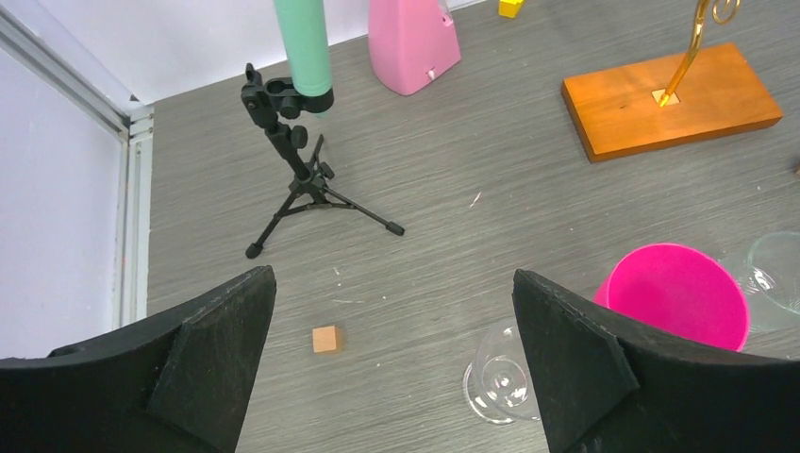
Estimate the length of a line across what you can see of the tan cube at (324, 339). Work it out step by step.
True size ≈ 3.1 cm
Endpoints: (312, 339), (342, 339)
Size in the image = 342 - 312 = 30 px
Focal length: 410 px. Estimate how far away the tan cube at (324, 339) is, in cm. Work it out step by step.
Distance = focal length * true size / size in the image = 410 * 3.1 / 30 = 42.4 cm
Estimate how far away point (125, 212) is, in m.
0.595
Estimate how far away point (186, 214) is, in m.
0.548
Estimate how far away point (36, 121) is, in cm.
52.1
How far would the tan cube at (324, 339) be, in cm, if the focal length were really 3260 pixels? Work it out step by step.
Distance = focal length * true size / size in the image = 3260 * 3.1 / 30 = 336.9 cm
